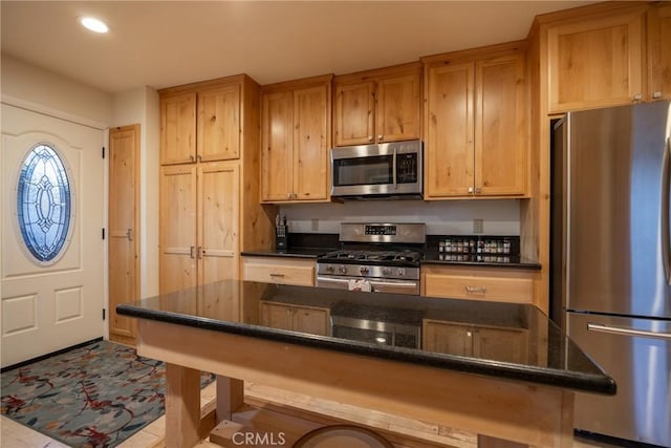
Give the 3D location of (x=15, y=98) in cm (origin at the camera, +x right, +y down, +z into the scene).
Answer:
(-262, -103, 253)

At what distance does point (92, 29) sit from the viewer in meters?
2.17

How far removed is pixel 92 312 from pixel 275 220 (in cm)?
202

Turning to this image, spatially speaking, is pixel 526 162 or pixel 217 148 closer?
pixel 526 162

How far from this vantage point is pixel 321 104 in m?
2.88

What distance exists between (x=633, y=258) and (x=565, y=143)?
2.34 feet

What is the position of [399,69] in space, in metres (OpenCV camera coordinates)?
(0.55, -1.31, 2.64)

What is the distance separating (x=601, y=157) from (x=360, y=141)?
1674 mm

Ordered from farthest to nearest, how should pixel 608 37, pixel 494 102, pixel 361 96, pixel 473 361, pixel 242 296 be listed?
pixel 361 96
pixel 494 102
pixel 608 37
pixel 242 296
pixel 473 361

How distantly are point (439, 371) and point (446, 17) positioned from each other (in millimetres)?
2210

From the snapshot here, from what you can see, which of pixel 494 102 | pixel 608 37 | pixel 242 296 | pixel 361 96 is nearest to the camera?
pixel 242 296

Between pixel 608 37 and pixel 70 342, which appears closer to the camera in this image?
pixel 608 37

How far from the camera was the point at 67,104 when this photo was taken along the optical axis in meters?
2.87

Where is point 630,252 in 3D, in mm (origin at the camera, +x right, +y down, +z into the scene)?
(1550, 149, 1626)

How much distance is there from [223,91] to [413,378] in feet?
9.76

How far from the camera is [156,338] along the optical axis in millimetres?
1022

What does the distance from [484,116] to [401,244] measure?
1.26 metres

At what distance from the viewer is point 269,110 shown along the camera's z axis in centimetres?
307

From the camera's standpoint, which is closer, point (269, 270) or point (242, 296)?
point (242, 296)

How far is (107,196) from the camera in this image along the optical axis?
10.4ft

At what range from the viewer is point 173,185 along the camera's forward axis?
10.1 feet

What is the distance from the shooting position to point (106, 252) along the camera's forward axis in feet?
10.4

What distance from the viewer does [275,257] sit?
2.70 metres
